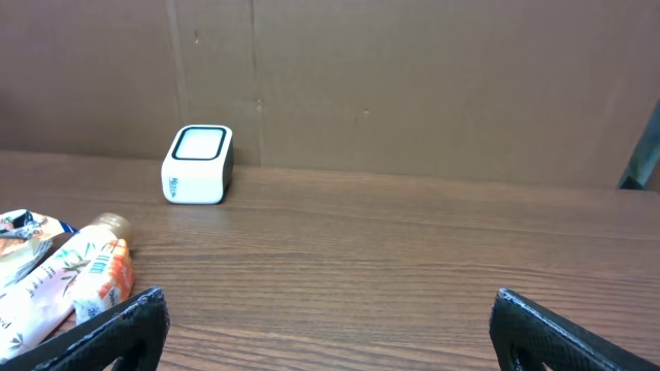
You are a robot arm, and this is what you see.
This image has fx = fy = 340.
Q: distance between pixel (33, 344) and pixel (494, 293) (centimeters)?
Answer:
approx. 43 cm
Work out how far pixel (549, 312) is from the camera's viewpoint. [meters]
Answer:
approx. 0.08 m
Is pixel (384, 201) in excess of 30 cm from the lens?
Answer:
yes
